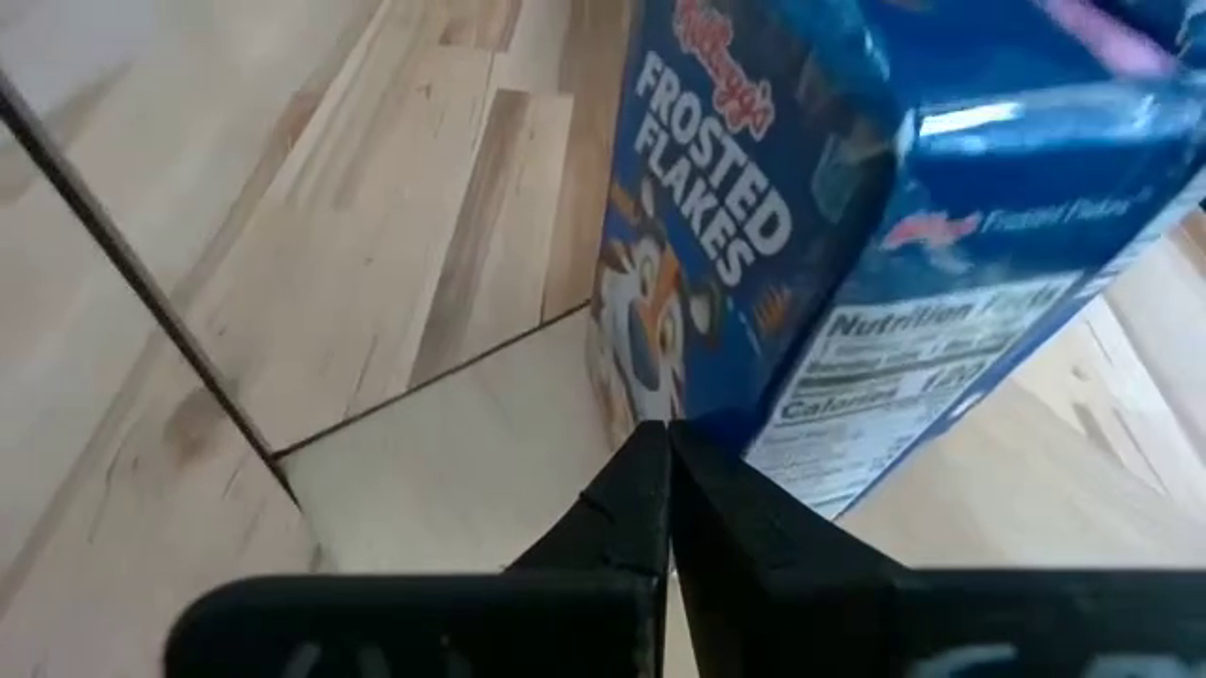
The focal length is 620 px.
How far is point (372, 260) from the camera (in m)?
0.26
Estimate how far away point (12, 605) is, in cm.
17.1
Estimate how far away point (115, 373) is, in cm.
21.6
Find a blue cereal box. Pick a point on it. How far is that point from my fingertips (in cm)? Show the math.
Where the fingertips would meet: pixel (675, 445), depth ≈ 10.9 cm
Blue cereal box: pixel (907, 162), depth ≈ 6.2 cm
Forward = object depth - fingertip depth = 6.2 - 10.9 = -4.7 cm
Right of the fingertips ≈ 1.9 cm
Down from the fingertips ≈ -3.7 cm
Total distance = √(forward² + right² + down²) = √((-4.7)² + 1.9² + (-3.7)²) = 6.3 cm
